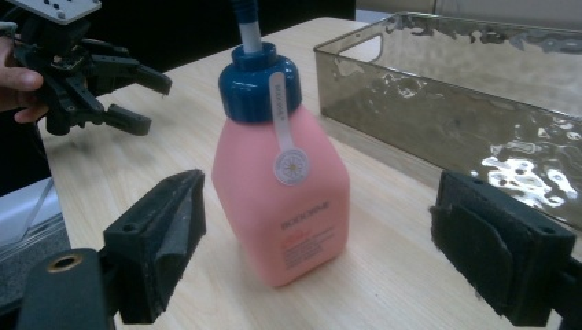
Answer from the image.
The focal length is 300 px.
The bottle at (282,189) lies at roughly 14.4 cm from the camera.
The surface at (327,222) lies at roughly 17.1 cm from the camera.
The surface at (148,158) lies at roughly 32.6 cm from the camera.
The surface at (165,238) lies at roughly 7.2 cm from the camera.
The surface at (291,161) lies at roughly 14.2 cm from the camera.
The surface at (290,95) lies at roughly 13.3 cm from the camera.
